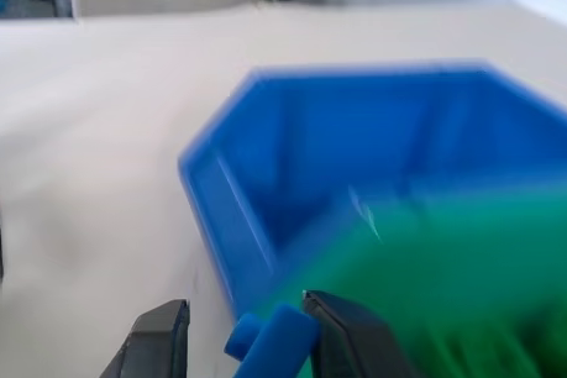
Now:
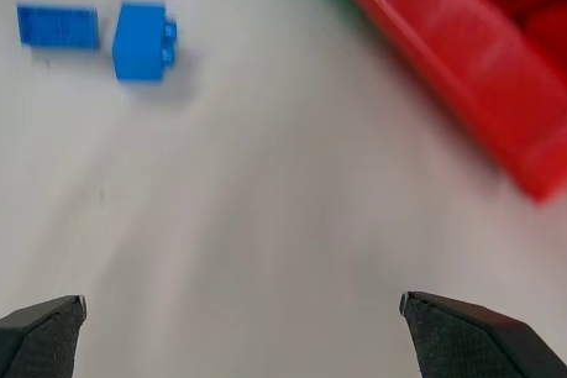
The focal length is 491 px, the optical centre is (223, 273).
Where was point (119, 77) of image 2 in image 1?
out of view
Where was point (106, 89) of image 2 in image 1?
out of view
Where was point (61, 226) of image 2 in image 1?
out of view
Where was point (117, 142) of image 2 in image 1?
out of view
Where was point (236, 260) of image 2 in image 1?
out of view
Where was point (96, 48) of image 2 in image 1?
out of view
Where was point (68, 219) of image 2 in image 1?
out of view
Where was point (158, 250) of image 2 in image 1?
out of view
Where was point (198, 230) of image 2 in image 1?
out of view
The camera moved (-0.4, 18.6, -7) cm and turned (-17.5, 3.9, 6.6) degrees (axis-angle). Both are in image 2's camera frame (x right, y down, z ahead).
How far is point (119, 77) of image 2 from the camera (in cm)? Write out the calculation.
In image 1: out of view, so can't triangulate
Depth ~ 21.0 cm
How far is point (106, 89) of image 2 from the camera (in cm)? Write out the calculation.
In image 1: out of view, so can't triangulate
Depth ~ 21.4 cm
